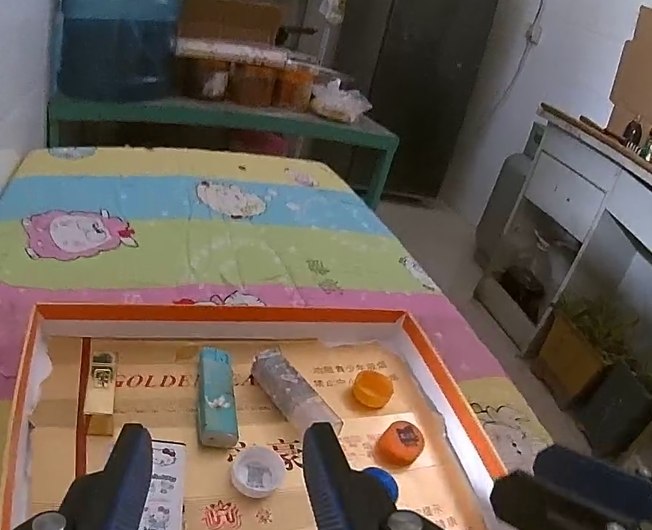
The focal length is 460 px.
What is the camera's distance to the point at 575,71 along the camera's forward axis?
5.759 ft

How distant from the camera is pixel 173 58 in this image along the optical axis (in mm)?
907

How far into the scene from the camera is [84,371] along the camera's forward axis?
272 millimetres

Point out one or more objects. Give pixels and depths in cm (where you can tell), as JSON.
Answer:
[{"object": "dark fridge", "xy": [424, 41], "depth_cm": 190.7}, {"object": "clear patterned lighter", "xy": [294, 389]}, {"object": "orange-rimmed shallow box", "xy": [442, 367], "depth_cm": 34.5}, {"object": "white Hello Kitty lighter", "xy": [159, 494]}, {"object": "blue water jug", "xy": [124, 19]}, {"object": "light-blue lighter", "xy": [215, 404], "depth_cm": 26.7}]

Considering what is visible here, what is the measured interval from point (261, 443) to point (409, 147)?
2119 millimetres

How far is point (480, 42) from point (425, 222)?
0.961m

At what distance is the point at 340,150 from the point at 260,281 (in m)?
1.892

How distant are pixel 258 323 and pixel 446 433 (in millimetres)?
168

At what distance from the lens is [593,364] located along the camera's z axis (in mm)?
1180

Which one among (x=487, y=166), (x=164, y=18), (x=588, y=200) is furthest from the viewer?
(x=487, y=166)

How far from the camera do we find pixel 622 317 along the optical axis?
1270 mm

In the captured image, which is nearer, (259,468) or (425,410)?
(259,468)

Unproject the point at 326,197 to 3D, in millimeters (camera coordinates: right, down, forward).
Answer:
(2, -98, 667)

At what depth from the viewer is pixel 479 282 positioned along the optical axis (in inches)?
66.48

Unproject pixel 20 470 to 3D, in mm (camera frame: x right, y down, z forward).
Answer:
(-160, 109, 188)

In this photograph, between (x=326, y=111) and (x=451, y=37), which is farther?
(x=451, y=37)

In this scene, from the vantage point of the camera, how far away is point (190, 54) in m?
0.916

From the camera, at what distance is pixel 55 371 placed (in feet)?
0.867
